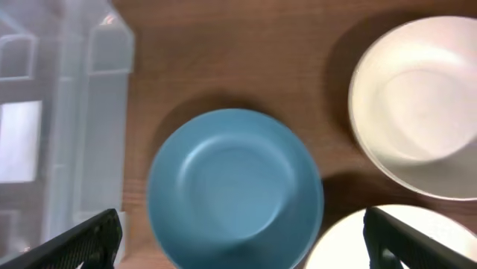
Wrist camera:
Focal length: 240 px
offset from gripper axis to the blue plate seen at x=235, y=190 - Left by 2 mm / down by 131 mm.
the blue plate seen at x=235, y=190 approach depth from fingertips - 190 mm.
